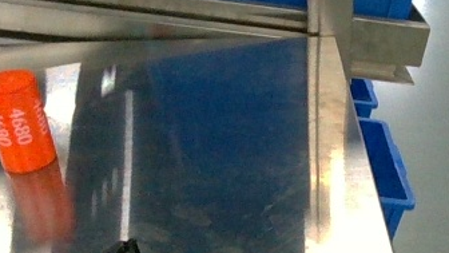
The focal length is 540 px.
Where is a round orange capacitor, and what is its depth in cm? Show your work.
Pixel: (10, 99)
Endpoints: (1, 72), (34, 169)
Size in the image = √((34 − 1)² + (169 − 72)²) = 102 px
Physical size ≈ 9.1 cm
Depth = focal length × physical size ÷ size in the image = 540 × 9.1 ÷ 102 = 48.2 cm
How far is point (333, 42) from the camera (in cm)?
77.0
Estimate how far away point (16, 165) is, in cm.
47.8
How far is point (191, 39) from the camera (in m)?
0.779
